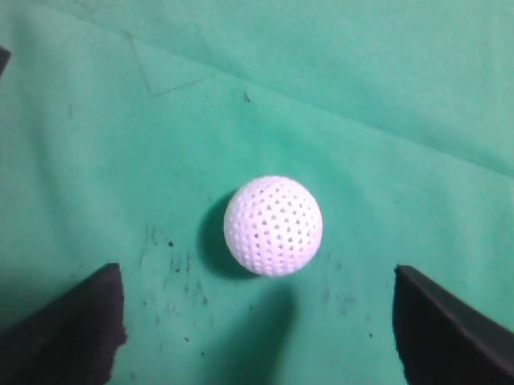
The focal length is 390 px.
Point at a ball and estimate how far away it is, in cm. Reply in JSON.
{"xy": [274, 220], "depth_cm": 14.5}
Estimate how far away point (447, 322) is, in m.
0.09
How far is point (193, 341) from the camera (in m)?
0.18
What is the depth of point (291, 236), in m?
0.15
